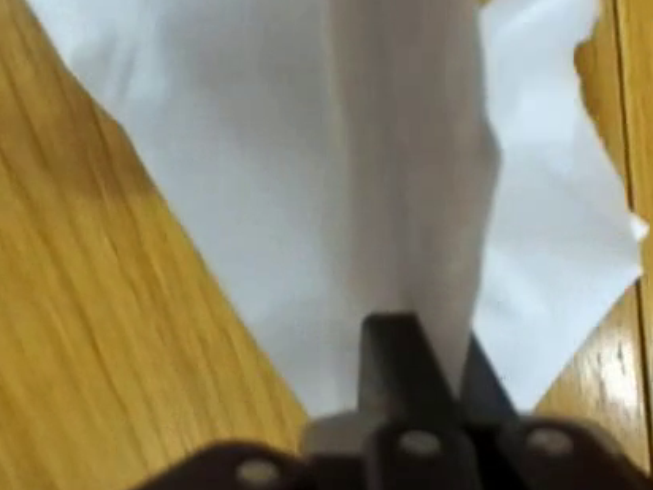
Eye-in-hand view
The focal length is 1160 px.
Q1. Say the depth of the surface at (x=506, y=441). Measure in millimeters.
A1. 131 millimeters.

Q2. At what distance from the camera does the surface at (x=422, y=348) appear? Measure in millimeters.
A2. 156 millimeters.

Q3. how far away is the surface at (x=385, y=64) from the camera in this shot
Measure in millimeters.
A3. 162 millimeters.

